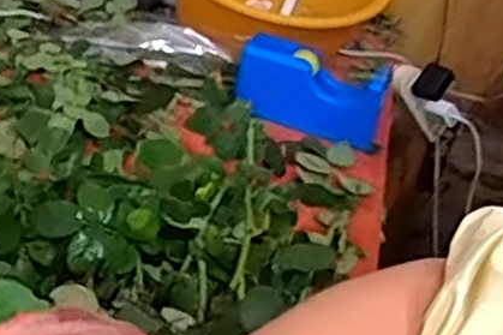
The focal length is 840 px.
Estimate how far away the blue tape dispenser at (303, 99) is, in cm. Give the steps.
Edge pixels: (236, 70), (382, 111)
Physical size ≈ 20.7 cm
Size in pixels = √((382 − 236)² + (111 − 70)²) = 152 px
Depth = focal length × physical size ÷ size in pixels = 840 × 20.7 ÷ 152 = 114.4 cm
